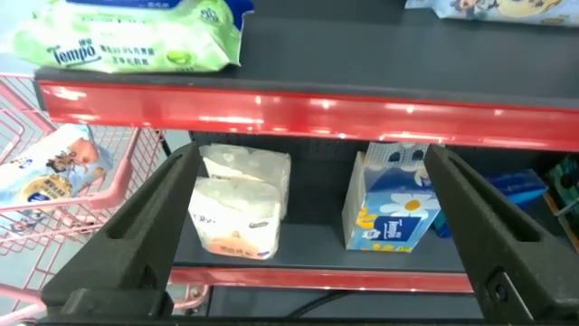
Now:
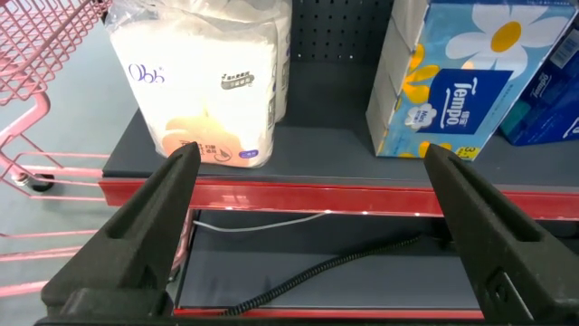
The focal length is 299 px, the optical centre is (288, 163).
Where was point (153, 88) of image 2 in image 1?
[207, 225]
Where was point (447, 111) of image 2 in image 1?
[387, 232]
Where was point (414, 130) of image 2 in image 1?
[368, 239]
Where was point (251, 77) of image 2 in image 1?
[267, 223]
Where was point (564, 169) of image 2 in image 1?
hidden
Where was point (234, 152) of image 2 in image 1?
[254, 253]
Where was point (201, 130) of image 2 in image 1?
[234, 243]
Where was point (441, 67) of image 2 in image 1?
[379, 215]
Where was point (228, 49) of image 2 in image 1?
[254, 211]
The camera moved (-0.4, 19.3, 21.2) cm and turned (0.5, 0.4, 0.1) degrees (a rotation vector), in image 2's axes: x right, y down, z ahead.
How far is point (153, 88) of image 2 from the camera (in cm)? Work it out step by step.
Match in image 1: (207, 225)
Lens distortion: small
Corrected for the turn = (207, 225) rotated by (-0.5, -0.4, -0.1) degrees = (205, 228)
Disparity in y = 228 - 88 = 140 px
Pixels from centre = 228 - 163 = 65 px
Depth = (focal length · move down - pixels from centre · move ahead) / disparity = (299 · 19.3 - 65 · 21.2) / 140 = (5770.7 - 1378) / 140 = 4392.7 / 140 = 31.4 cm
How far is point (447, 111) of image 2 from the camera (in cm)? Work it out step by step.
Match in image 1: (387, 232)
Lens distortion: small
Corrected for the turn = (387, 232) rotated by (-0.5, -0.4, -0.1) degrees = (385, 234)
Disparity in y = 234 - 111 = 123 px
Pixels from centre = 234 - 163 = 71 px
Depth = (focal length · move down - pixels from centre · move ahead) / disparity = (299 · 19.3 - 71 · 21.2) / 123 = (5770.7 - 1505.2) / 123 = 4265.5 / 123 = 34.7 cm
